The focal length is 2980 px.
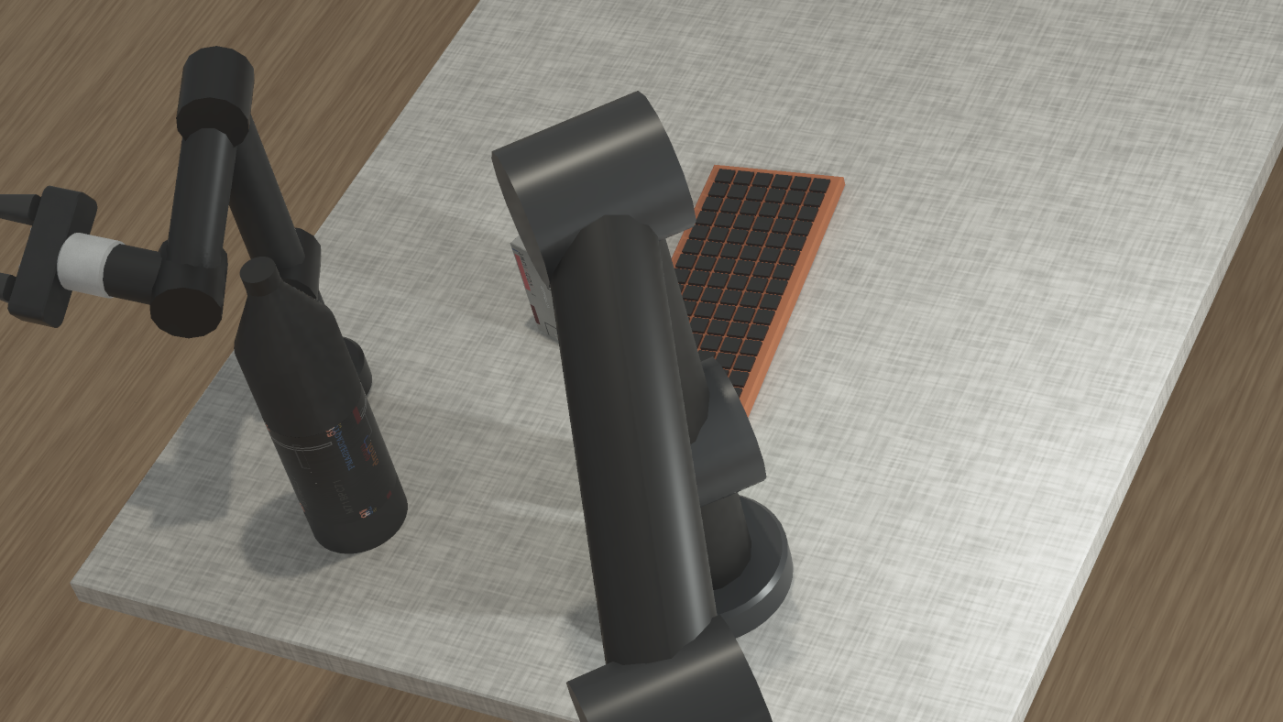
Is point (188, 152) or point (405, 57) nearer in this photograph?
point (188, 152)

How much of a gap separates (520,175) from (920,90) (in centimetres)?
82.0

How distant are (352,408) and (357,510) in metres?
0.110

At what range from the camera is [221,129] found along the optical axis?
246.9cm

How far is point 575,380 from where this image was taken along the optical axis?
212.9 cm

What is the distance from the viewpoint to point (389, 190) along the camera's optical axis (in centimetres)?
292.0

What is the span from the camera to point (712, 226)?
109.14 inches

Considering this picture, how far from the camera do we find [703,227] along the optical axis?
9.086ft

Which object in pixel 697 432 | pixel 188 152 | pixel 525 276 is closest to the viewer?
pixel 697 432

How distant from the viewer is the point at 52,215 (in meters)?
2.537

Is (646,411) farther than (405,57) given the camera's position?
No

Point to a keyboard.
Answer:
(751, 264)

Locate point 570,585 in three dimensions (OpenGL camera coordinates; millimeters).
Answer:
(-60, -190, -2527)

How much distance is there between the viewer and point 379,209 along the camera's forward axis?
290.4cm

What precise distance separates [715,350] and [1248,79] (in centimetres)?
57.6

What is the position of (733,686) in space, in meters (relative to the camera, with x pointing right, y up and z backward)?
(0.063, -0.224, -2.044)

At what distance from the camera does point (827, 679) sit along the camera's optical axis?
2404 mm

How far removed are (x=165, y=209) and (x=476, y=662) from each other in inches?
75.34
